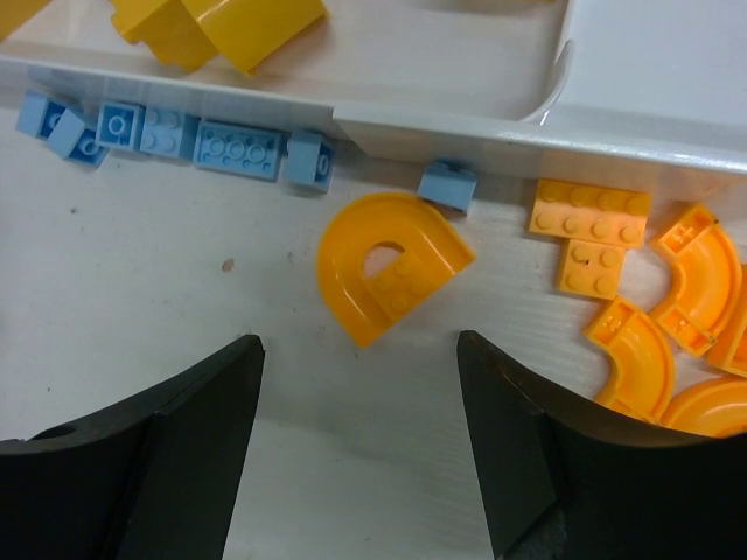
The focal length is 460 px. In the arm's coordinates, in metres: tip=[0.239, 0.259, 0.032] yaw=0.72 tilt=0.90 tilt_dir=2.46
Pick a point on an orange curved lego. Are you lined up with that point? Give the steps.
Orange curved lego: pixel (367, 303)
Going straight down, the gripper lands at: (363, 341)
Offset right in the image ≈ 0.002 m
Offset up in the image ≈ 0.013 m
Image right, in the arm's axes = (cos(yaw), sin(yaw)) = (cos(0.72), sin(0.72)) = (0.752, 0.659)
Image up, in the arm's axes = (-sin(yaw), cos(yaw)) = (-0.659, 0.752)
Move = offset right * image right + offset up * image up = 0.002 * (0.752, 0.659) + 0.013 * (-0.659, 0.752) = (-0.007, 0.011) m
Goal = tip + move = (0.239, 0.259) + (-0.007, 0.011) = (0.232, 0.270) m
Distance to move = sqrt((-0.007)^2 + 0.011^2) = 0.013 m
Lined up (within 0.02 m)? 0.013 < 0.02, so yes
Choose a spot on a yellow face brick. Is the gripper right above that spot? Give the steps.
Yellow face brick: pixel (569, 210)
Going straight down, the gripper lands at: (363, 341)
Offset right in the image ≈ 0.064 m
Offset up in the image ≈ 0.040 m
Image right, in the arm's axes = (cos(yaw), sin(yaw)) = (cos(0.72), sin(0.72)) = (0.752, 0.659)
Image up, in the arm's axes = (-sin(yaw), cos(yaw)) = (-0.659, 0.752)
Move = offset right * image right + offset up * image up = 0.064 * (0.752, 0.659) + 0.040 * (-0.659, 0.752) = (0.022, 0.072) m
Goal = tip + move = (0.239, 0.259) + (0.022, 0.072) = (0.261, 0.331) m
Distance to move = sqrt(0.022^2 + 0.072^2) = 0.075 m
Lined up (within 0.02 m)? 0.075 >= 0.02, so no
